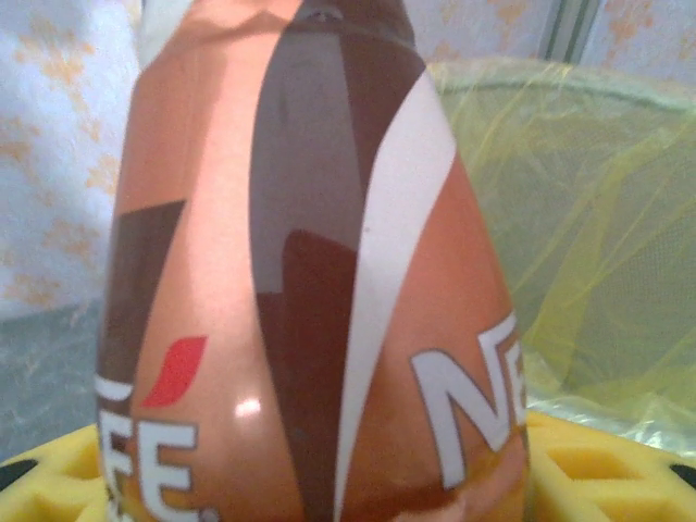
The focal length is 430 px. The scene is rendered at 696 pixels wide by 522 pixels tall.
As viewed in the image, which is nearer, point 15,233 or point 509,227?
point 509,227

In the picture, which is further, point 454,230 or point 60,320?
point 60,320

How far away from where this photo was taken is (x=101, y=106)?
0.387 metres

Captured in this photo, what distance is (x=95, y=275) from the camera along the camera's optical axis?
50.8 centimetres

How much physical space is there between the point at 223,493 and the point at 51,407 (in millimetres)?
502

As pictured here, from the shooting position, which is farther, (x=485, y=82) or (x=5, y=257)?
(x=5, y=257)

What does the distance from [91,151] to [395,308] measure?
1.503ft

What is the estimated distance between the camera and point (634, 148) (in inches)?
11.64

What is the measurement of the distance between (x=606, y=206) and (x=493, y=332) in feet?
1.071

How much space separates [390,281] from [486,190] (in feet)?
1.063

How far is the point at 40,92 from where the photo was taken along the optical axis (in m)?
0.367

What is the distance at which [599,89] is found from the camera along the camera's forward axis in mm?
290

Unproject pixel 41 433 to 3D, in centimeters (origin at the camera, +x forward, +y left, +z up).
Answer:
(41.1, 30.3, -17.2)

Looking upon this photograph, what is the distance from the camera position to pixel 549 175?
1.102ft

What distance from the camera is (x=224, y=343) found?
0.045 m

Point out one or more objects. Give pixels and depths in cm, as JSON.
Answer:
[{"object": "brown-and-orange labelled bottle", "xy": [306, 273], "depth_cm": 4.7}]

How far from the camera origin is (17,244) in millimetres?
453

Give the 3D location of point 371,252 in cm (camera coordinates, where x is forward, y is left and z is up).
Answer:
(4.9, -0.2, 0.1)
